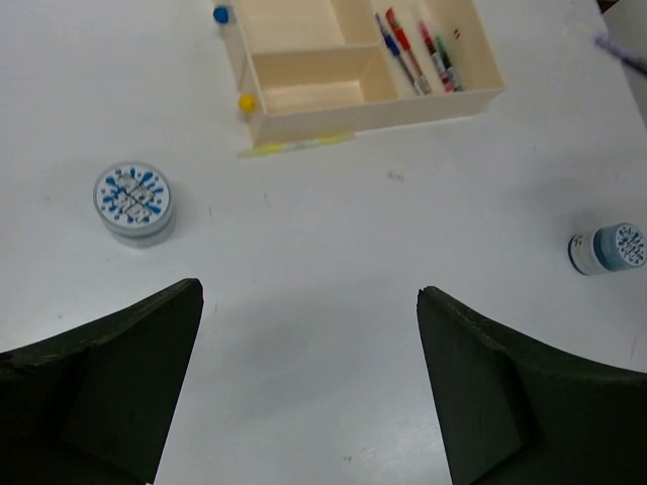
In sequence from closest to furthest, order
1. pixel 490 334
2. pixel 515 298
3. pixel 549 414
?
pixel 549 414 < pixel 490 334 < pixel 515 298

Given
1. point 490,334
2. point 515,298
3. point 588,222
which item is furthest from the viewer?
point 588,222

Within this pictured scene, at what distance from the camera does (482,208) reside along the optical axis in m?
0.555

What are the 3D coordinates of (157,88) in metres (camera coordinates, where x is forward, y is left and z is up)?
(0.443, 0.187, 0.177)

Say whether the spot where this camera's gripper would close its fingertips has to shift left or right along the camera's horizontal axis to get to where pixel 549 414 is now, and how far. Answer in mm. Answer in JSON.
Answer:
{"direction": "right", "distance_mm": 41}

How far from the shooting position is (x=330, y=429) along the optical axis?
0.423 m

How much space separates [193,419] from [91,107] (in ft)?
1.111

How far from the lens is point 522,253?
1.841 ft

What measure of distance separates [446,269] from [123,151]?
404mm

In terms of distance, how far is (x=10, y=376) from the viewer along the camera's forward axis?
61 millimetres

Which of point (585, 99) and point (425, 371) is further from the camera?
point (585, 99)

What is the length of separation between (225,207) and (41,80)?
226 mm

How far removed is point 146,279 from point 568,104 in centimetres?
70.6

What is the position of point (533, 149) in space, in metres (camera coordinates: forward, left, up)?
(0.614, -0.327, 0.151)

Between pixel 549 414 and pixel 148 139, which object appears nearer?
pixel 549 414

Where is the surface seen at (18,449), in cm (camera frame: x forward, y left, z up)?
(6.5, 5.0, -3.3)

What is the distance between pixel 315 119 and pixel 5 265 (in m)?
0.335

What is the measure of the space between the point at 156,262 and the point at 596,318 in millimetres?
608

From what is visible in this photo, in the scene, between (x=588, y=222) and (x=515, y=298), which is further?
(x=588, y=222)

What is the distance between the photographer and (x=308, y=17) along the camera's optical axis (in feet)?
1.724

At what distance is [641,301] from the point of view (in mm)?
619

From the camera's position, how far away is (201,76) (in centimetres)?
46.3

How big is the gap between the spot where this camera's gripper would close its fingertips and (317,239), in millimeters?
317

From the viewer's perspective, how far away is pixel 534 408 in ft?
0.217

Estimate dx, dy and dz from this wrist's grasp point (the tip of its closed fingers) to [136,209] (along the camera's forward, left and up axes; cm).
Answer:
(19.3, 15.6, 4.8)

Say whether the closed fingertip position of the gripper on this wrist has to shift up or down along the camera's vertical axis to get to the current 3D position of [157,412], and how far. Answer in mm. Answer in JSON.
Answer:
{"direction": "down", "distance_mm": 31}

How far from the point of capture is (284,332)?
0.429 m
